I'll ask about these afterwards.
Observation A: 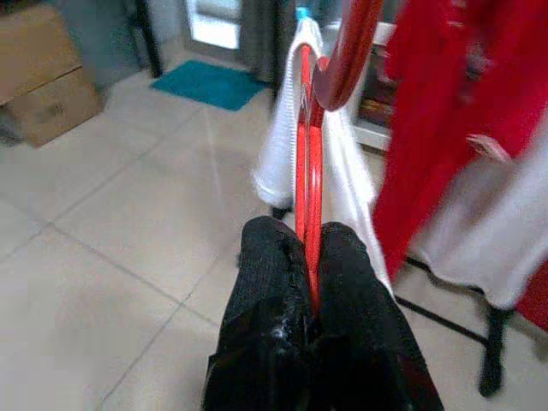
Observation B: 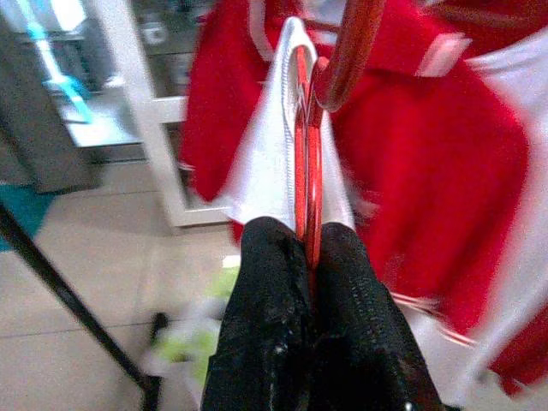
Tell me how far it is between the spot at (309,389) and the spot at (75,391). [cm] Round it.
Around 98 cm.

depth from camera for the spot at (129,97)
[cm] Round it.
Around 80 cm.

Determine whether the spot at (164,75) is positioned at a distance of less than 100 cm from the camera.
Yes.

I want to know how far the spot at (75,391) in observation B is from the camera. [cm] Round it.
Around 81 cm.

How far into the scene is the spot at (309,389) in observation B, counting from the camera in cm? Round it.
Around 6 cm.

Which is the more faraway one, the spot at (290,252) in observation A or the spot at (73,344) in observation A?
The spot at (73,344) in observation A.

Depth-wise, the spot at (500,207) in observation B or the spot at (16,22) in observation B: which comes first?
The spot at (500,207) in observation B.

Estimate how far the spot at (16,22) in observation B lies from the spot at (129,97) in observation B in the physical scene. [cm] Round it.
Around 49 cm.

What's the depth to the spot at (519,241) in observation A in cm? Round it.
Around 56 cm.

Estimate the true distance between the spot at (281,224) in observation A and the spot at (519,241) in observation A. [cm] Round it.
Around 62 cm.

